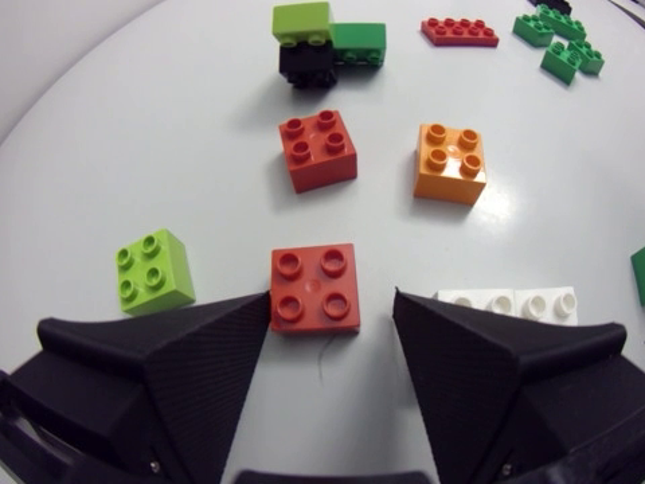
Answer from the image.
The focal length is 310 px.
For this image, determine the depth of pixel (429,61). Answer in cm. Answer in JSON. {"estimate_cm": 18.4}
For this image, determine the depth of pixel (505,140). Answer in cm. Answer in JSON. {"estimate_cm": 14.8}
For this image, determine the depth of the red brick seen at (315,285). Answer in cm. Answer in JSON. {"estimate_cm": 10.5}
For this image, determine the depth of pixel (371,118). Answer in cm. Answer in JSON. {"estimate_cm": 16.3}
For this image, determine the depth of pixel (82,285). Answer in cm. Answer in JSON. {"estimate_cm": 14.0}
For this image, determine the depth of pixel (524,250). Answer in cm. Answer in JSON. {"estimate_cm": 12.1}
